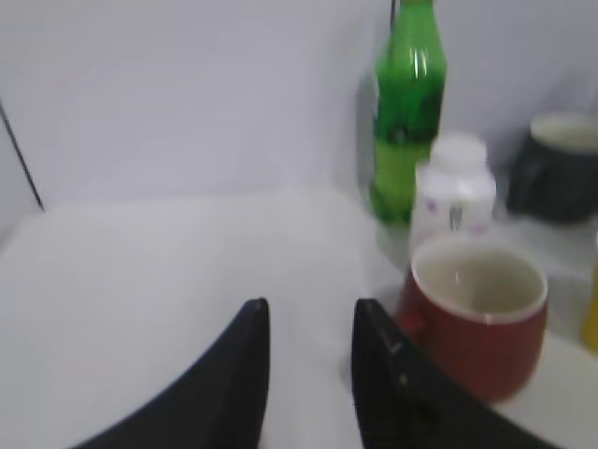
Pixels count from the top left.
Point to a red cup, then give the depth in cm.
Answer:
(x=477, y=317), 23.9 cm
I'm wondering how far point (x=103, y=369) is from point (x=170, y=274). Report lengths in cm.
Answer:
9.6 cm
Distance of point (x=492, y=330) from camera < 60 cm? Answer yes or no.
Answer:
yes
